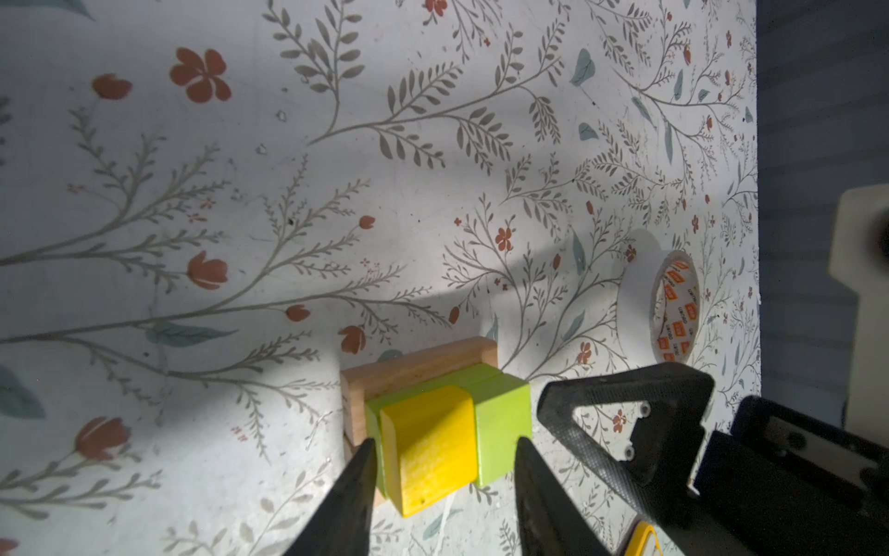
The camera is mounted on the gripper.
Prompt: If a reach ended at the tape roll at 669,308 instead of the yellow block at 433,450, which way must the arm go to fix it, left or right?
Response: left

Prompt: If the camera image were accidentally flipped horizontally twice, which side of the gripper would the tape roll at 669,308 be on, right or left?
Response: right

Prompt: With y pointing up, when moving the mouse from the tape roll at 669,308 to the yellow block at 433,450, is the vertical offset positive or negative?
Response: negative

